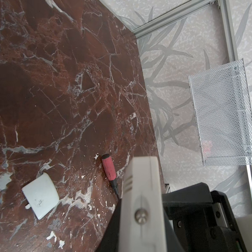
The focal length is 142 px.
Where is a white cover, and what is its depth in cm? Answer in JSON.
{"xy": [40, 198], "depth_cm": 19.4}
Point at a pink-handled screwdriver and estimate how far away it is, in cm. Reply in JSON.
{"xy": [109, 168], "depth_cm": 31.5}
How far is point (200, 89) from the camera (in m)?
0.536
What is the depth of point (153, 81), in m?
0.702
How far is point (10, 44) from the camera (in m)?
0.195
